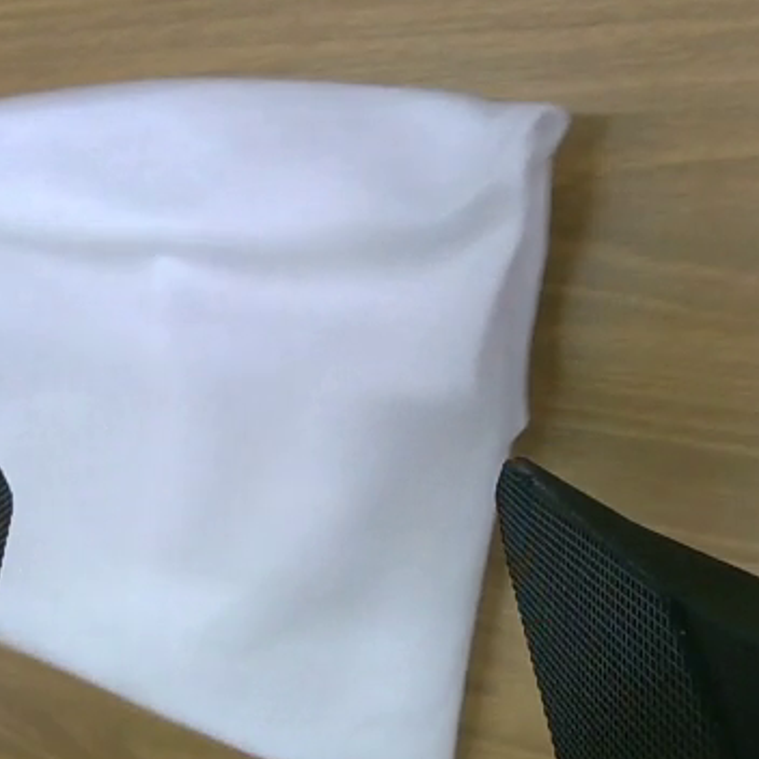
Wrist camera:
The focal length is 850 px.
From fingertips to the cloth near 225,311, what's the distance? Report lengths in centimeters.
That's about 11.5 cm.

